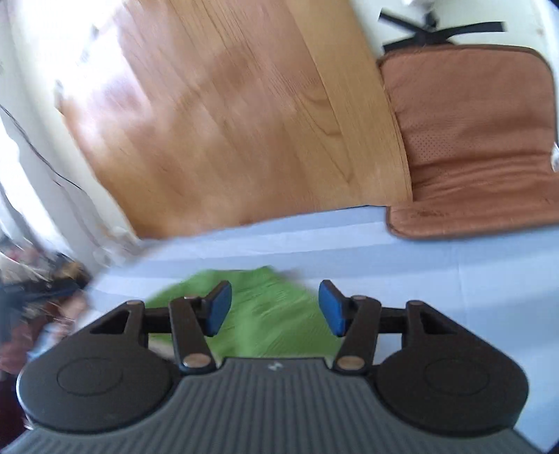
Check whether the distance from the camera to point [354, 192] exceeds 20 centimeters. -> Yes
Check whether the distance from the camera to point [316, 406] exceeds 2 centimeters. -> Yes
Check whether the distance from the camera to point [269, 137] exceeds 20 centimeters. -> Yes
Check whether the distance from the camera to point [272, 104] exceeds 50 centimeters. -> No
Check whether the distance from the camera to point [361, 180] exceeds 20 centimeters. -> Yes
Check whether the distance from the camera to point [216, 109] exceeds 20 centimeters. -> Yes
